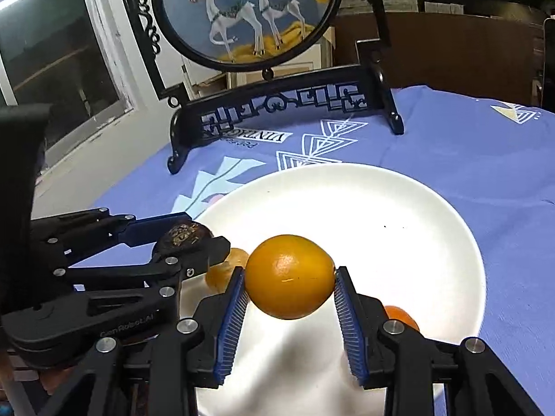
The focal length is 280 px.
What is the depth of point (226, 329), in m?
0.078
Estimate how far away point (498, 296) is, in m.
0.164
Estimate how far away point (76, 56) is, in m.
0.876
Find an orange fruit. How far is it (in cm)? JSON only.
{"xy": [288, 272], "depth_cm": 10.3}
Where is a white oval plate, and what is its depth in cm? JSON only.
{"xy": [409, 251], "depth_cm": 21.5}
